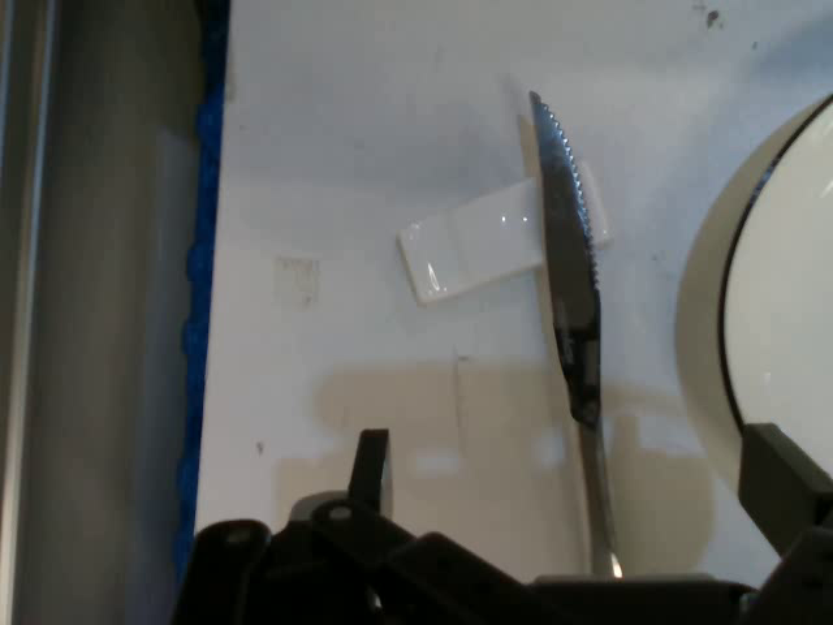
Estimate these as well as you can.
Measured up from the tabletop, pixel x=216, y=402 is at 0 mm.
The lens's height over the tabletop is 300 mm.
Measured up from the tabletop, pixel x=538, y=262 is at 16 mm.
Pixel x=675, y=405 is 0 mm above the tabletop.
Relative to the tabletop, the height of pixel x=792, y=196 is 23 mm.
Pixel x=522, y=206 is 17 mm above the tabletop.
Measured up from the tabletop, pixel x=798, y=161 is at 28 mm.
